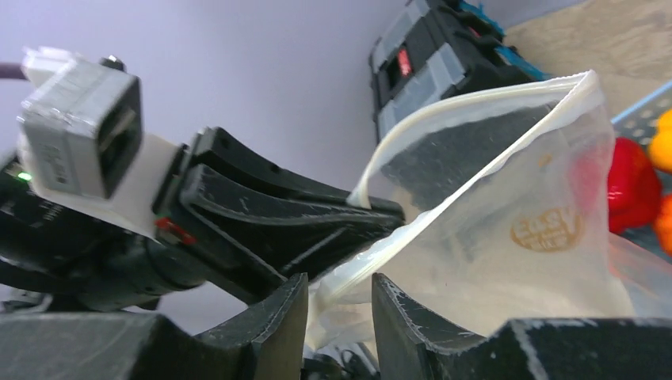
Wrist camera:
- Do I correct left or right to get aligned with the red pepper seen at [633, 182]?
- right
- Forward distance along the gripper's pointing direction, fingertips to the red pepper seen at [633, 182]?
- about 5.5 in
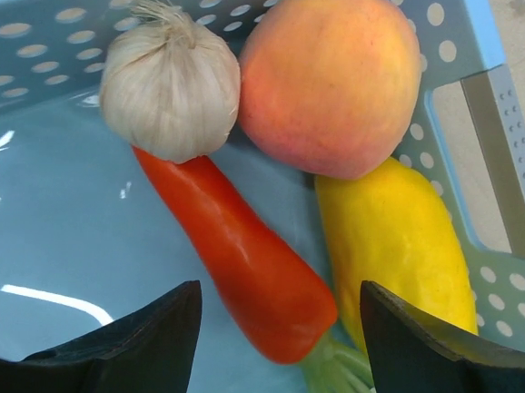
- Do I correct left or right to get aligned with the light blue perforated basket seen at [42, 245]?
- left
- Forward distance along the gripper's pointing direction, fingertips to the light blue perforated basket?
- about 1.0 in
